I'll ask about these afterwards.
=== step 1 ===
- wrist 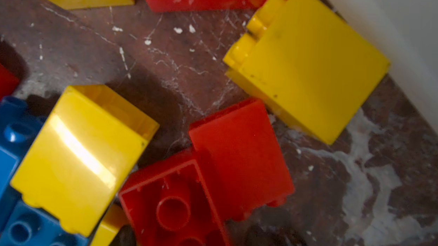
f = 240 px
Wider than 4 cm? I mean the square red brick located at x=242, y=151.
No.

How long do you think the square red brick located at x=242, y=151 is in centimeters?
3.9 cm.

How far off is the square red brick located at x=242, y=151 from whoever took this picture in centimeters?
9.3 cm.

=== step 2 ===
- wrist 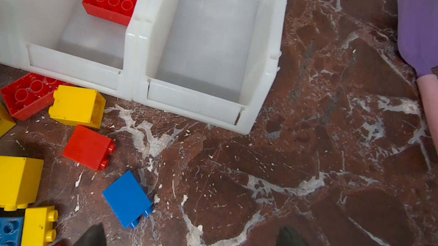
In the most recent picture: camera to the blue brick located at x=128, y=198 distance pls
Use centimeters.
22.6 cm.

